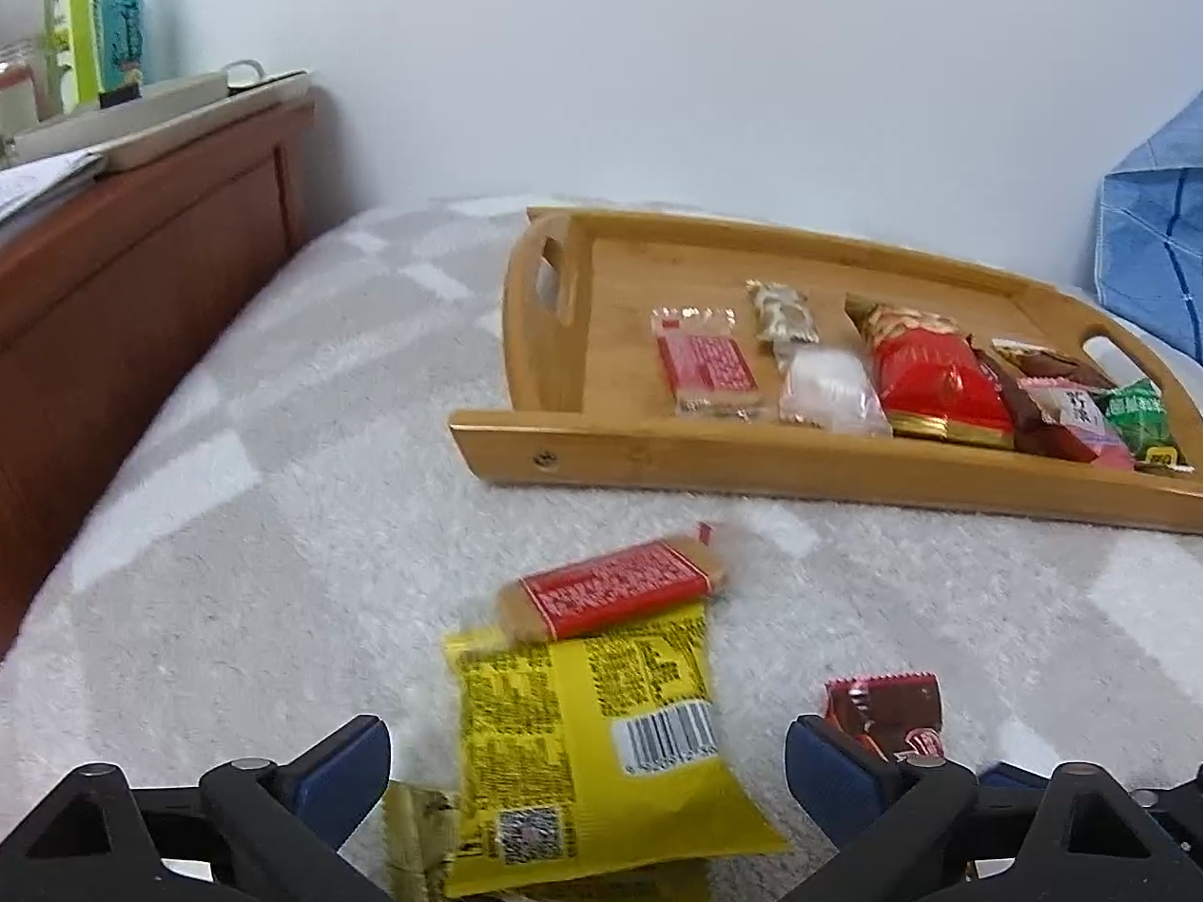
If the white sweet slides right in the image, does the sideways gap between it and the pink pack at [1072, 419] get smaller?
Yes
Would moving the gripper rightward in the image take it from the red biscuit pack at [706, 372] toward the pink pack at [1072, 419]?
Yes
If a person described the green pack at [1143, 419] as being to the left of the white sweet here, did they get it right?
No
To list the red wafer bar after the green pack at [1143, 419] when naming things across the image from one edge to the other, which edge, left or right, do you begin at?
Right
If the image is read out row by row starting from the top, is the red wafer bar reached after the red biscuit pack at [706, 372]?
Yes
